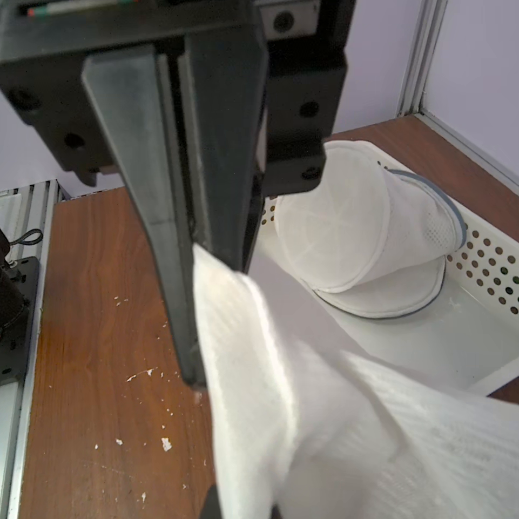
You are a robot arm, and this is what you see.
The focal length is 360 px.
Seen from the wrist camera, the white perforated basket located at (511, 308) is offset from the fingertips by 30.2 centimeters to the right.
To be level with the white perforated basket, the gripper must still advance 28.1 centimeters.
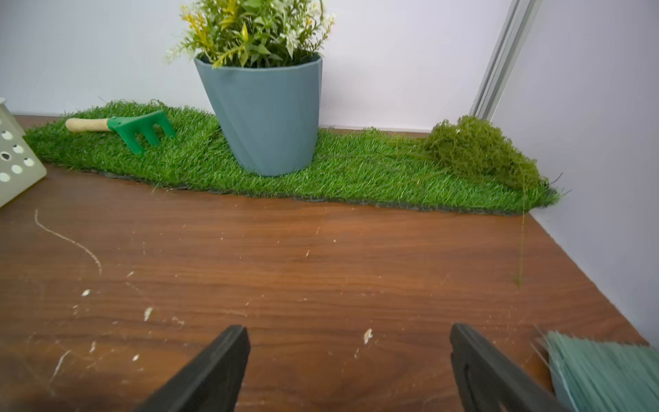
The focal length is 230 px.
Seen from the wrist camera, the small green rake is offset from the fingertips by 28.6 centimeters to the left.
To be level with the small green rake, the gripper must still advance 25.2 centimeters.
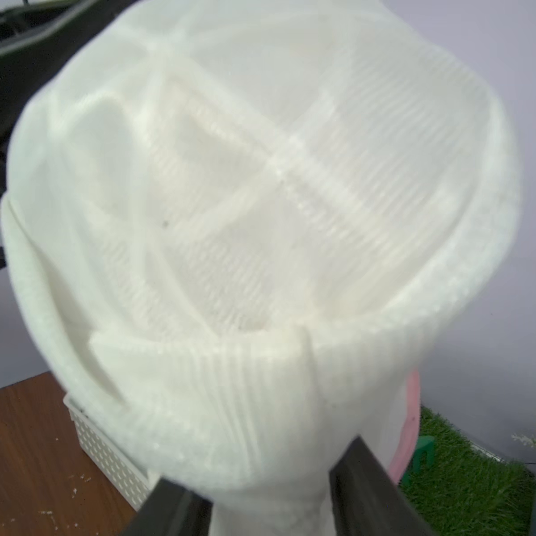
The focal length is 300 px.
Seen from the wrist camera, the white perforated basket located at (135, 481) is offset from the fingertips by 15.2 centimeters to the left.
To be level with the white perforated basket, the gripper must still advance 15.0 centimeters.
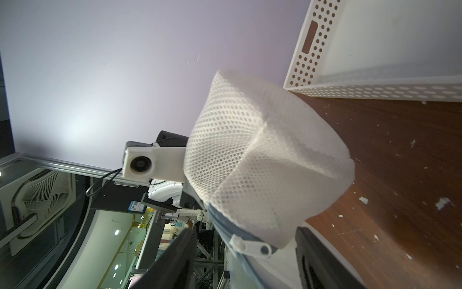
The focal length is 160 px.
Seen from the wrist camera, the white perforated plastic basket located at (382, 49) is offset from the fingertips by 23.4 centimeters to the right.
To be level with the white perforated plastic basket, the gripper must still advance 24.2 centimeters.
